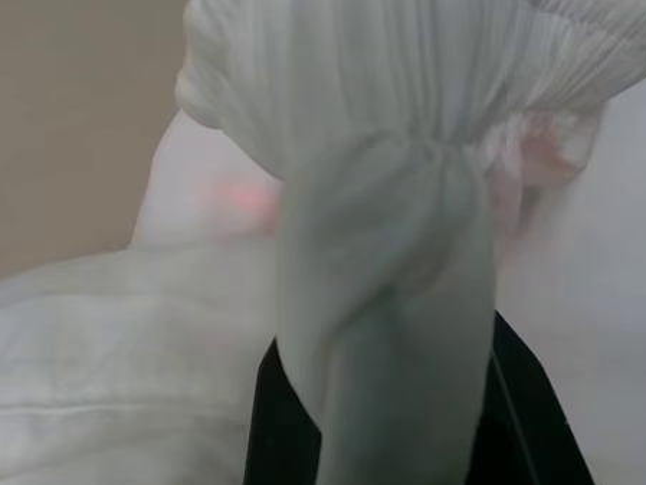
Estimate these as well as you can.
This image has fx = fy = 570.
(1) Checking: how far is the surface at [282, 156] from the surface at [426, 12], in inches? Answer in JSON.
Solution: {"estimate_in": 0.9}
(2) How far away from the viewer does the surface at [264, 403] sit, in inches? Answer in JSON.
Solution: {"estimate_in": 2.6}
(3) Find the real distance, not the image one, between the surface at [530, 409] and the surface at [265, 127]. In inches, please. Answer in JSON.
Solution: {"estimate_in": 1.8}
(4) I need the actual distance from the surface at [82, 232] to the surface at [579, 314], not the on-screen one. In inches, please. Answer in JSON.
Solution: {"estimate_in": 6.8}
